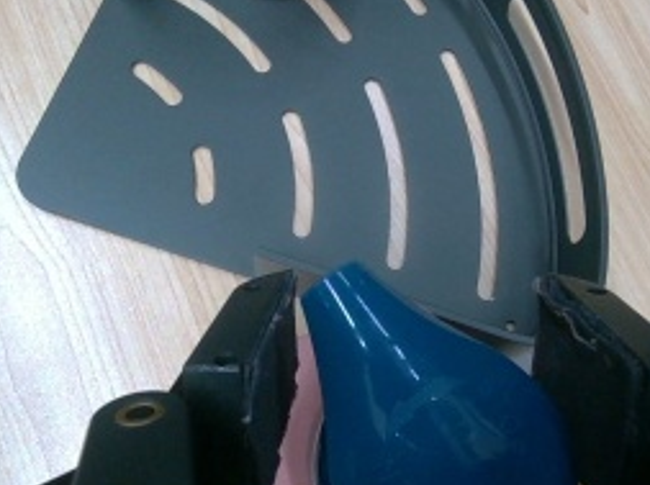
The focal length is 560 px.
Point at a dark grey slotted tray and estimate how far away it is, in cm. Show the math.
Pixel: (106, 170)
Edge pixels: (21, 161), (597, 161)
Size in pixels = 597 − 21 = 576 px
Actual size ≈ 22.6 cm
Depth = focal length × actual size / size in pixels = 560 × 22.6 / 576 = 22.0 cm
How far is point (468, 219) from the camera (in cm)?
24.3
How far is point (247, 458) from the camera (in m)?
0.076
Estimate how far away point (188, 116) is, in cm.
23.3
